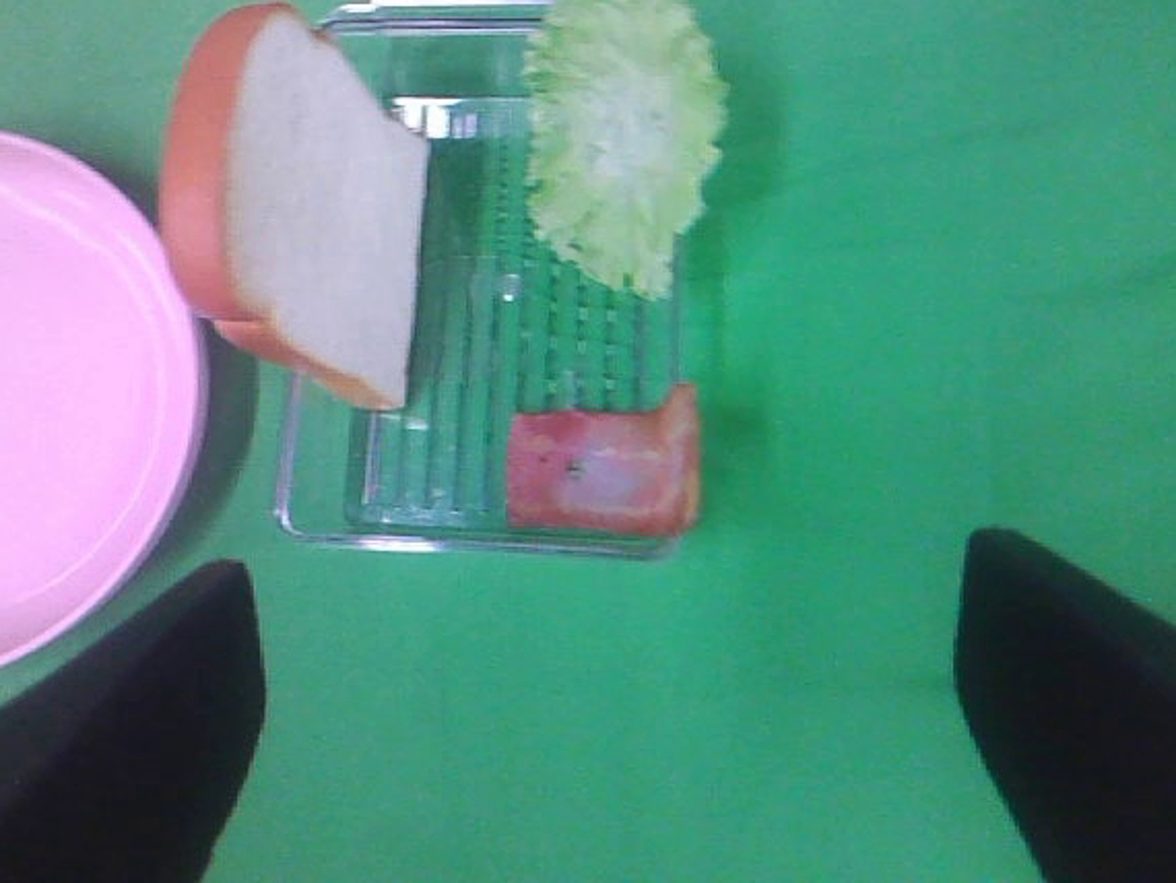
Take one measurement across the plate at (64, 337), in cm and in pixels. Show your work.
Actual size ~ 17.0 cm
Edge pixels: (67, 155), (67, 628)
Apparent size = 628 - 155 = 473 px
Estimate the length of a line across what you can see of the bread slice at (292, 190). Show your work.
Actual size ~ 10.1 cm
Edge pixels: (277, 362), (307, 25)
Apparent size = sqrt((307 - 277)**2 + (362 - 25)**2) = 338 px
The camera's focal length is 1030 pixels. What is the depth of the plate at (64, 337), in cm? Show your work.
Depth = focal length * actual size / apparent size = 1030 * 17.0 / 473 = 37.0 cm
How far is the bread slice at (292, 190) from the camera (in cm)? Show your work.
Depth = focal length * actual size / apparent size = 1030 * 10.1 / 338 = 30.8 cm
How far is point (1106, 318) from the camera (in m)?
0.374
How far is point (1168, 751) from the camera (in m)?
0.081
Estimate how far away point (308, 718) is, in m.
0.367
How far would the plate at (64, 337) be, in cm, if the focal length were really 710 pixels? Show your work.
Depth = focal length * actual size / apparent size = 710 * 17.0 / 473 = 25.5 cm
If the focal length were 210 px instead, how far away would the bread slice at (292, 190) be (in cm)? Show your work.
Depth = focal length * actual size / apparent size = 210 * 10.1 / 338 = 6.3 cm
